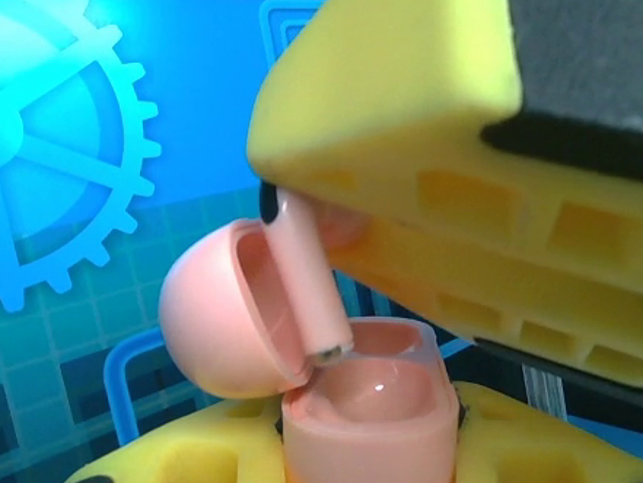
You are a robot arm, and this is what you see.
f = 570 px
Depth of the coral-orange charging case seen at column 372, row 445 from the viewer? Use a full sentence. The coral-orange charging case seen at column 372, row 445 appears at a camera distance of 6.1 cm.
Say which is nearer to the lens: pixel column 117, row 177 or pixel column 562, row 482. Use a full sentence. From the camera's viewpoint, the closer of pixel column 117, row 177 and pixel column 562, row 482 is pixel column 562, row 482.
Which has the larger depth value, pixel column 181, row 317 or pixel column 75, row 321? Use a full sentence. Between pixel column 75, row 321 and pixel column 181, row 317, the one that lies farther from the camera is pixel column 75, row 321.
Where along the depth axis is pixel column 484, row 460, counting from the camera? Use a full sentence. The camera is separated from pixel column 484, row 460 by 6.6 cm.
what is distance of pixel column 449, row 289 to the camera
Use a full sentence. By my estimate, pixel column 449, row 289 is 7.6 cm from the camera.
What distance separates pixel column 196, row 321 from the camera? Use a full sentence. In this image, the depth of pixel column 196, row 321 is roughly 6.7 cm.
